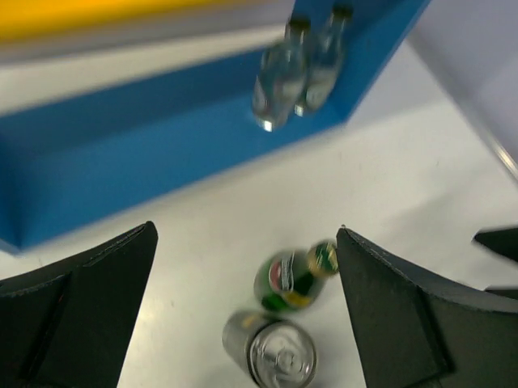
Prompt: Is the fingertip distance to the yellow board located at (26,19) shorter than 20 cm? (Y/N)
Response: Y

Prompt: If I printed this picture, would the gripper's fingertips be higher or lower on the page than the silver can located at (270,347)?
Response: higher

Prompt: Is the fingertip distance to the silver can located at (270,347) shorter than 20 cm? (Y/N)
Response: Y

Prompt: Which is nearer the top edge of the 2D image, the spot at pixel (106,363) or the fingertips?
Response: the fingertips

